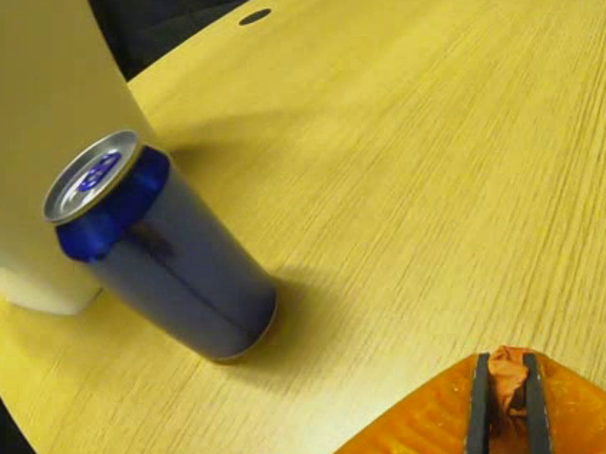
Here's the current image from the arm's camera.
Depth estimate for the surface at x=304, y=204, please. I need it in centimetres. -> That's 28.8 cm.
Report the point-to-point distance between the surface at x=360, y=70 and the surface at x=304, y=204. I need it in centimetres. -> Close to 18.2 cm.
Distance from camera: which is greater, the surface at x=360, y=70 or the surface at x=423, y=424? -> It would be the surface at x=360, y=70.
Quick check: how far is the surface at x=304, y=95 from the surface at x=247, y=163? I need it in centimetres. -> 9.9 cm
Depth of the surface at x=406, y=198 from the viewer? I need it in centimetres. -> I'd say 25.5 cm.
